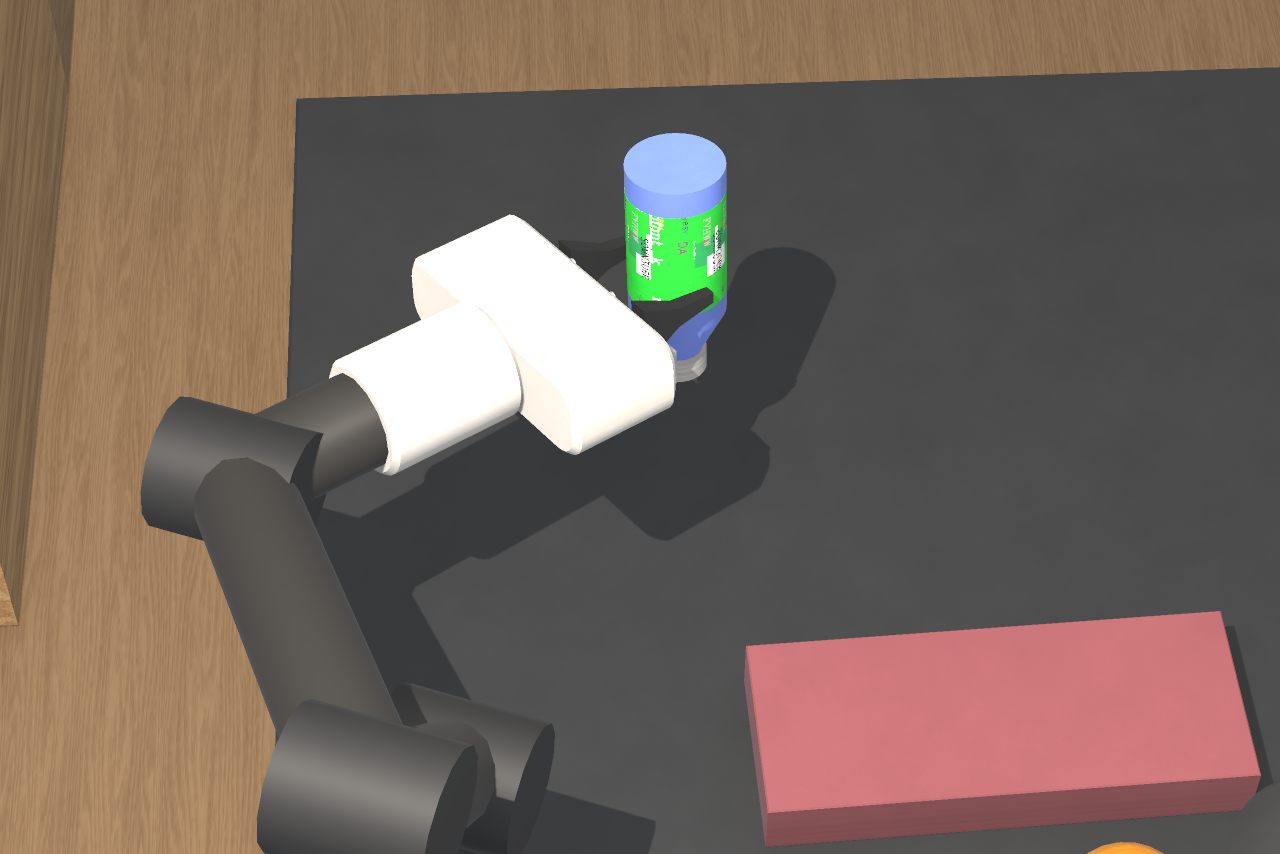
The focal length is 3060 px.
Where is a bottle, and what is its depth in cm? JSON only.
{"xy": [678, 233], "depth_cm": 153.4}
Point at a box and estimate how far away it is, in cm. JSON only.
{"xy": [997, 728], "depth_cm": 158.2}
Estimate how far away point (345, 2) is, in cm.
299.5
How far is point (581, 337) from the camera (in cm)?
150.3
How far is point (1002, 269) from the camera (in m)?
1.819
